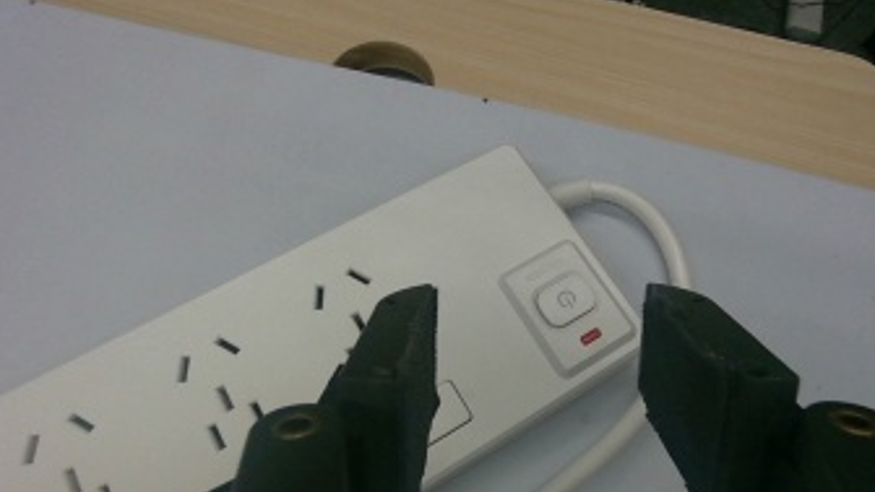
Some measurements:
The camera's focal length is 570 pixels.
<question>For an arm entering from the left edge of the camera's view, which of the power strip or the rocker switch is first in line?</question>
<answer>the power strip</answer>
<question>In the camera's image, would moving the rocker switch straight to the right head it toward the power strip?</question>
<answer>no</answer>
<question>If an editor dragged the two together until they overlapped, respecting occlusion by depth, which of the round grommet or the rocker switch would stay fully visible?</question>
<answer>the rocker switch</answer>
